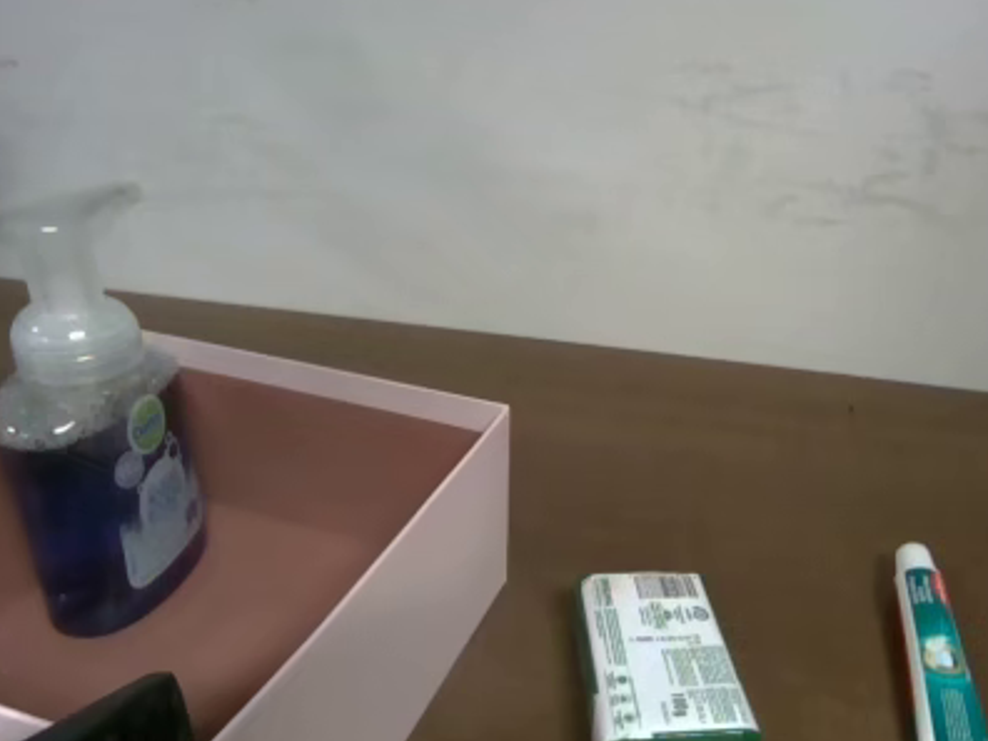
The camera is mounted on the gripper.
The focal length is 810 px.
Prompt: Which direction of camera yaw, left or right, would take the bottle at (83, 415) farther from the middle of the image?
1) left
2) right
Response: 2

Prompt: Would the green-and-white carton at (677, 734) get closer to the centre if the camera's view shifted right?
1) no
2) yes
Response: 2

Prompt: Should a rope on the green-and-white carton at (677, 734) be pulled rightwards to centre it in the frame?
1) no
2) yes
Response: 1

